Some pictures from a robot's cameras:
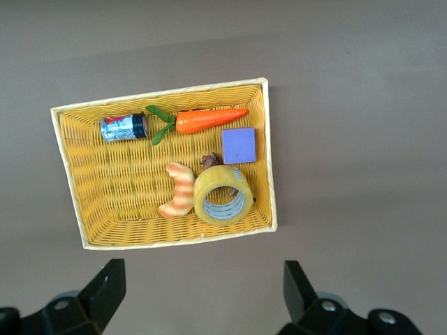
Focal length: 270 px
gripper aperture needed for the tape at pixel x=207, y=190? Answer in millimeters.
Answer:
~107 millimeters
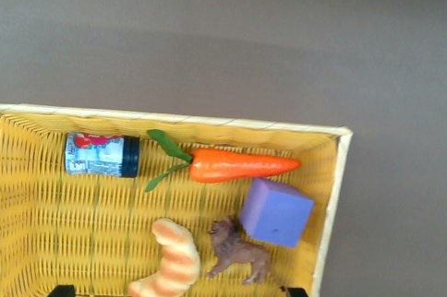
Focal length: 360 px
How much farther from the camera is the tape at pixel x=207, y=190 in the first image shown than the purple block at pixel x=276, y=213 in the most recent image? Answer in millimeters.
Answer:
77 millimeters
